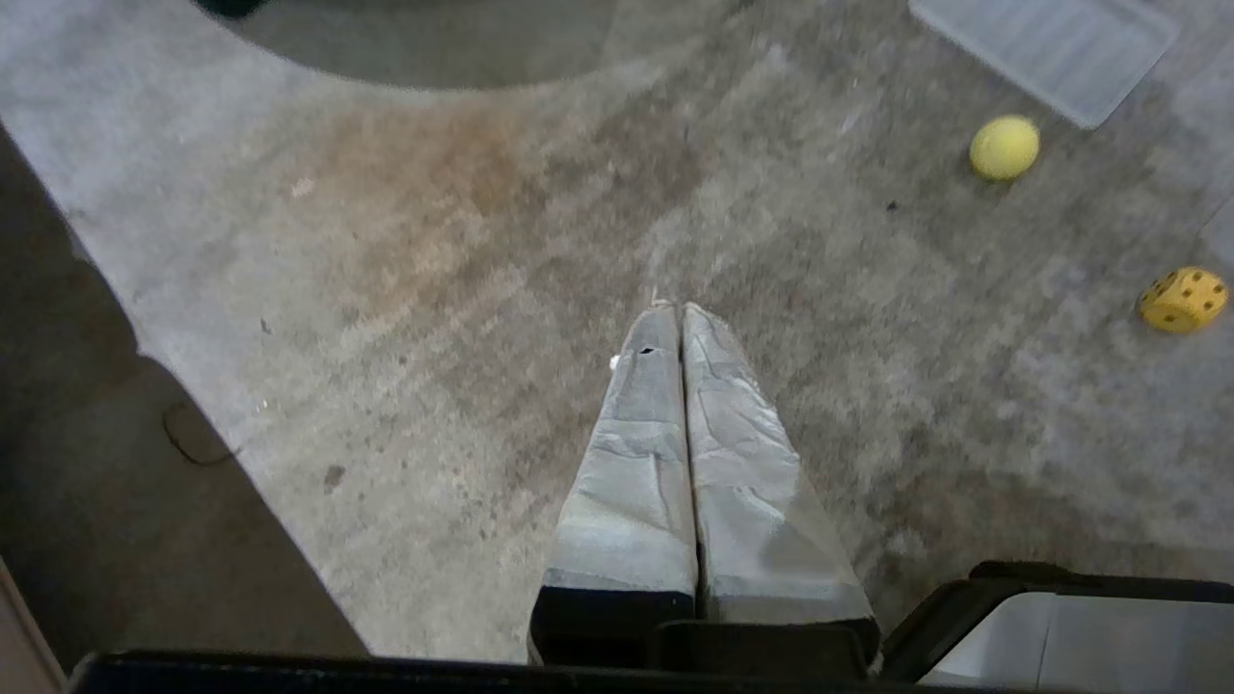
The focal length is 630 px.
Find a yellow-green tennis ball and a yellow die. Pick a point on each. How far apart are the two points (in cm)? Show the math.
Yellow-green tennis ball: pixel (1005, 147), depth ≈ 66.9 cm
Yellow die: pixel (1184, 297), depth ≈ 62.5 cm
Offset in the image plane ≈ 22.6 cm
Depth offset = 66.9 − 62.5 = 4.4 cm
Total distance = √(offset in the image plane² + depth offset²) = √(22.6² + 4.4²) = 23.0 cm
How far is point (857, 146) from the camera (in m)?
0.731
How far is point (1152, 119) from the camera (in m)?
0.728
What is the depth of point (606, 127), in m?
0.747
